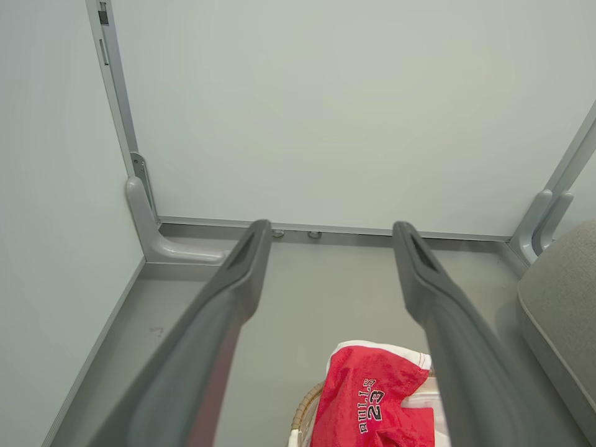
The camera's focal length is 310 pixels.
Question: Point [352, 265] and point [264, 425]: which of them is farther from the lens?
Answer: point [352, 265]

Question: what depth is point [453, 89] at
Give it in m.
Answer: 0.56

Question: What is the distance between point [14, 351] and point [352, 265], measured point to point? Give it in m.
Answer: 0.63

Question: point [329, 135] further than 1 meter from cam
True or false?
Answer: false

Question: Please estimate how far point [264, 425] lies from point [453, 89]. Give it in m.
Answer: 0.69

